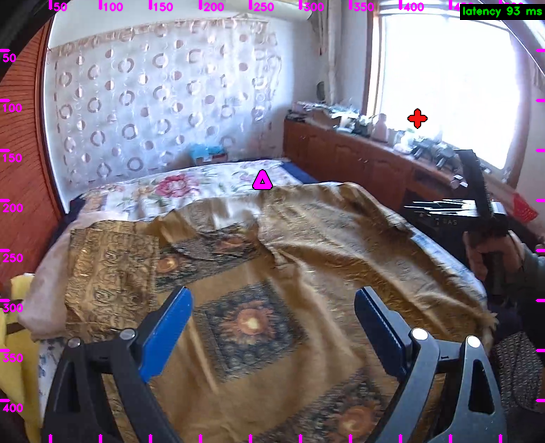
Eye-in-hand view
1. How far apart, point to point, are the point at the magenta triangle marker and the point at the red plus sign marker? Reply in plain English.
Estimated: 1.42 metres.
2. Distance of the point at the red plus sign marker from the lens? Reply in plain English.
About 1.35 metres from the camera.
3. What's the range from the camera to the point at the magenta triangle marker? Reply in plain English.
That's 1.26 metres.
